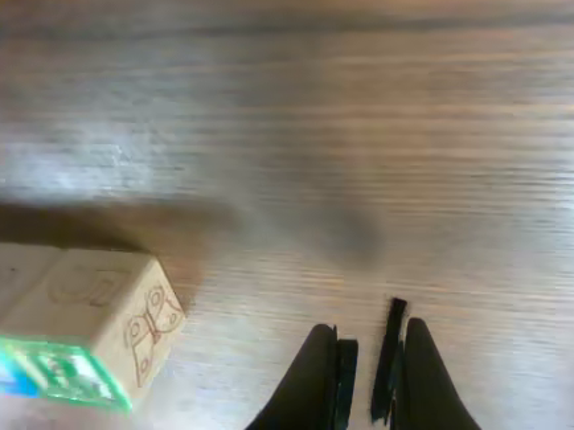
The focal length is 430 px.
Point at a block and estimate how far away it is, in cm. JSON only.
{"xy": [50, 322], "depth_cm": 10.2}
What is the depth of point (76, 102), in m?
0.093
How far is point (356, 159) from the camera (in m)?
0.089
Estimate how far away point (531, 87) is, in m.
0.074
